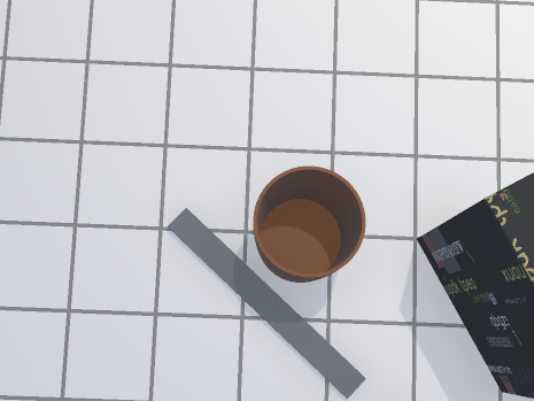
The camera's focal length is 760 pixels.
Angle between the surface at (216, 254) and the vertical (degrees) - 90°
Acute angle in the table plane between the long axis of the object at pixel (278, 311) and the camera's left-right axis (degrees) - 43°
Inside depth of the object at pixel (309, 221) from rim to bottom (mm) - 74 millimeters
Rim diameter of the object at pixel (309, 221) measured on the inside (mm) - 57 millimeters
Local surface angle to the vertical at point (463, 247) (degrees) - 0°
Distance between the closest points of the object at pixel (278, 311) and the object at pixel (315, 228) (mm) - 8 millimeters
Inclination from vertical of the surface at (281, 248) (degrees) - 90°
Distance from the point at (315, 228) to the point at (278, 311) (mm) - 58 millimeters
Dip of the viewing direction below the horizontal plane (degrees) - 80°
